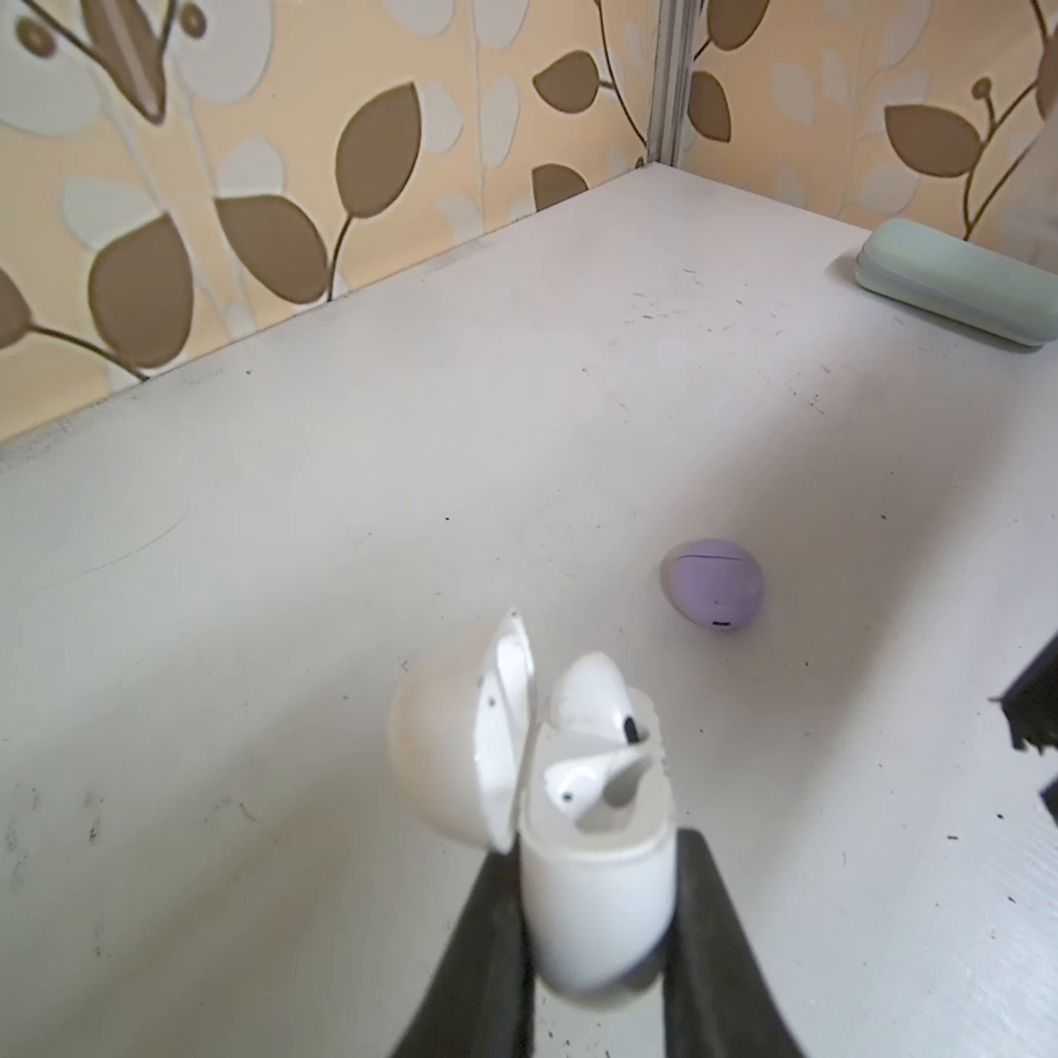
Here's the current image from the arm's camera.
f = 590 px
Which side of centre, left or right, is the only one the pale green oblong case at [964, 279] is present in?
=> right
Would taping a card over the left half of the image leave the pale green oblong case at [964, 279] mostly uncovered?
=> yes
